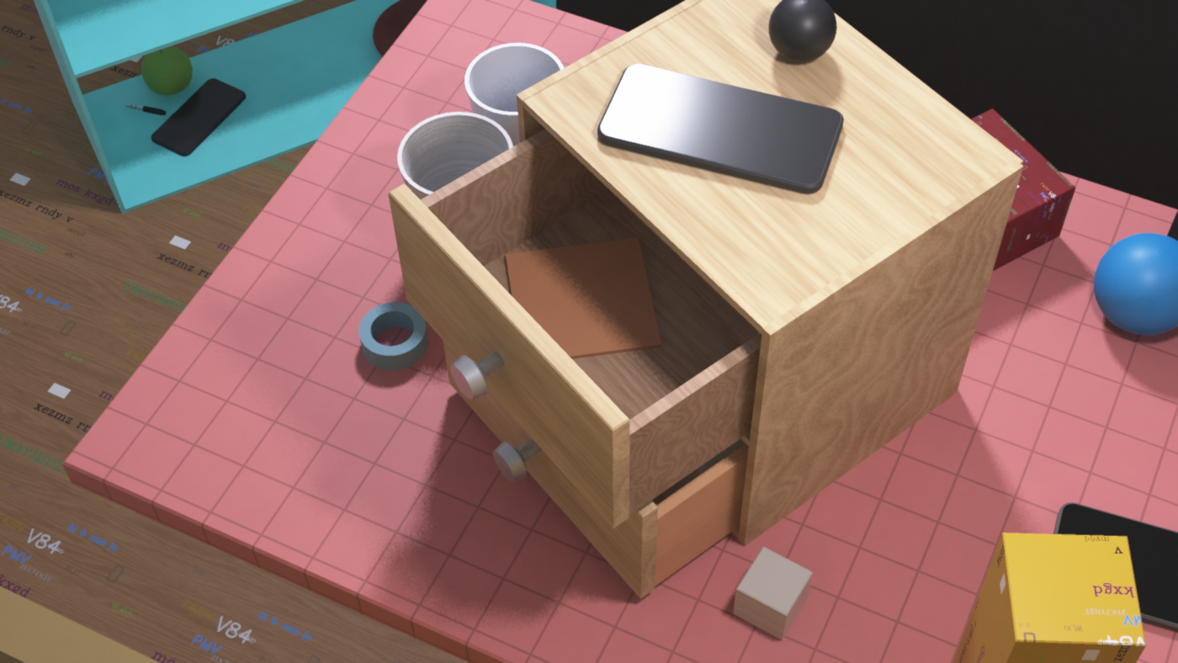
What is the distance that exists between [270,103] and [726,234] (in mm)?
1755

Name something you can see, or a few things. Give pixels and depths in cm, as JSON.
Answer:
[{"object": "ball", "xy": [1139, 283], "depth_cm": 115.2}, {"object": "phone", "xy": [722, 128], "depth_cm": 99.4}]

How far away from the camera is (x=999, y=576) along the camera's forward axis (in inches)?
35.21

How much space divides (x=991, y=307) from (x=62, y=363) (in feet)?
4.912

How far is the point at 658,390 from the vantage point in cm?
102.8

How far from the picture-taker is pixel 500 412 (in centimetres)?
111.4

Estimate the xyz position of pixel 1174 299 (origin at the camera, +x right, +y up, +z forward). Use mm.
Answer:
(414, 22, 1151)

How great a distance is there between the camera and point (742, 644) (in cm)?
106.2

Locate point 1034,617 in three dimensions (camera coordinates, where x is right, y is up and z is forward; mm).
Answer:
(235, -151, 858)

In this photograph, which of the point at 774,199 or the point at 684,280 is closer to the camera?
the point at 774,199

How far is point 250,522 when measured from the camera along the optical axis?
3.683 feet

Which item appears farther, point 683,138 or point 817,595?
point 817,595

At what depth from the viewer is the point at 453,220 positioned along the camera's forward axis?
103.4 cm

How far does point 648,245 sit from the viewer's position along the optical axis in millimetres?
1099

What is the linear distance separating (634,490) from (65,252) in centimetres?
167.6

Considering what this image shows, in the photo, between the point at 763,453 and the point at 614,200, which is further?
the point at 614,200

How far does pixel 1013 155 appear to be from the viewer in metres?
0.988

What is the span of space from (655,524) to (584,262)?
0.188 metres
